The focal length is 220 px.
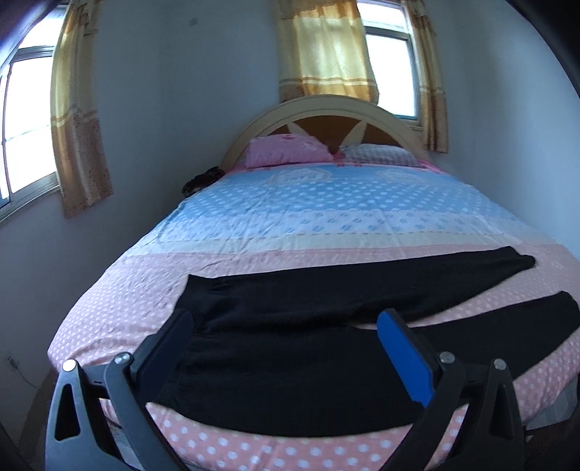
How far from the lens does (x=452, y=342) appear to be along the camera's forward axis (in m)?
0.210

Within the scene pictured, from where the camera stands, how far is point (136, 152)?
1296 millimetres

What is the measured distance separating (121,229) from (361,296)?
150.9cm

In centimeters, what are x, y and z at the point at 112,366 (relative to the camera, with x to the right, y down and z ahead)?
(-6.5, 4.6, 5.6)

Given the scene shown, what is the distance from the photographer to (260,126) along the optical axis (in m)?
1.666

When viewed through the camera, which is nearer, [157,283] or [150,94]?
[157,283]

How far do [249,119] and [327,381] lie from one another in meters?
1.959

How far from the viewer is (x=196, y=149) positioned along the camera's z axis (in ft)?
5.972

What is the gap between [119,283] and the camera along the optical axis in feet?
1.339

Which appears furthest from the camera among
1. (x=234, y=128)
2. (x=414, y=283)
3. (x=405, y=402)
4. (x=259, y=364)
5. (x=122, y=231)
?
(x=234, y=128)

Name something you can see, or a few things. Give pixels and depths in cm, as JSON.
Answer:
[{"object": "arched headboard", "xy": [326, 108], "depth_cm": 152.8}, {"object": "checked pillow", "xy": [380, 154], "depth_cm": 138.9}, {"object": "bed", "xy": [290, 217], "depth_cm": 62.9}, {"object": "pink pillow", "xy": [286, 150], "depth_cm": 136.7}]

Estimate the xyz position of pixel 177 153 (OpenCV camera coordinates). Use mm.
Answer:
(-1028, -911, 1849)

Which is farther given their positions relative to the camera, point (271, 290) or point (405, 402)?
point (271, 290)

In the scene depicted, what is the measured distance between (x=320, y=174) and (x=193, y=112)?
143.7cm

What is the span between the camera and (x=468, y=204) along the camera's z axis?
653 mm

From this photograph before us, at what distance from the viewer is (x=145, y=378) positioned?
0.061 meters

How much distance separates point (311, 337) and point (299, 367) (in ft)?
0.159

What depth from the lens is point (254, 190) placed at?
0.931 m
